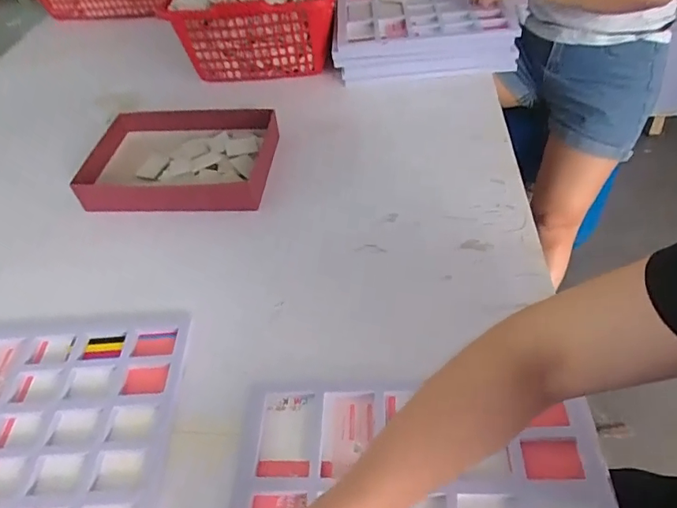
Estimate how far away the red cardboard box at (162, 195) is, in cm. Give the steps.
Endpoints: (85, 159), (272, 159)
Real size: about 32.3 cm
Size in the image = 272 - 85 = 187 px
Focal length: about 490 px
Depth = focal length * real size / size in the image = 490 * 32.3 / 187 = 84.6 cm
